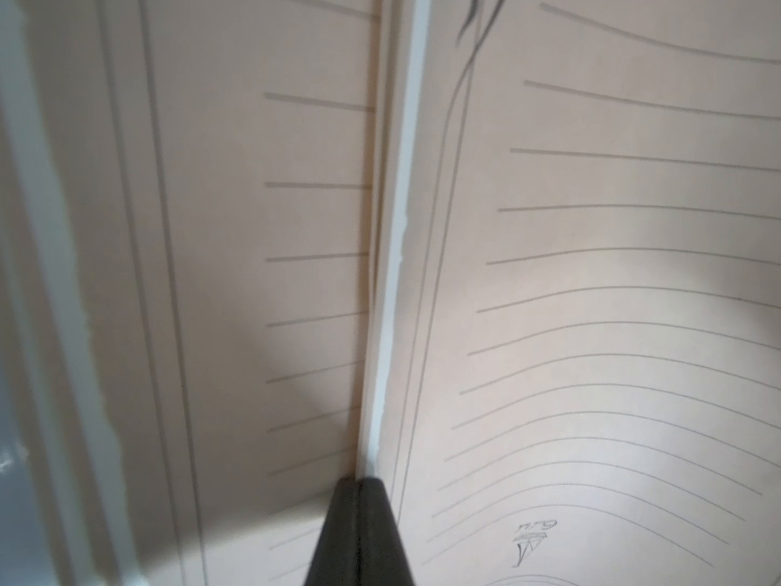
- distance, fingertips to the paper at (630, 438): 11 centimetres
